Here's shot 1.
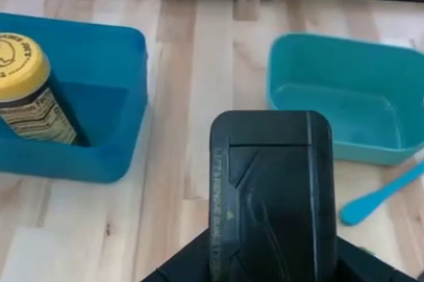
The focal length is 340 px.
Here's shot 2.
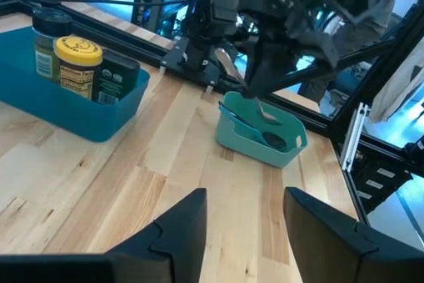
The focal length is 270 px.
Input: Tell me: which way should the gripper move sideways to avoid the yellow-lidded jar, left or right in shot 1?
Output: right
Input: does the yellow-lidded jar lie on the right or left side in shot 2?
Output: left
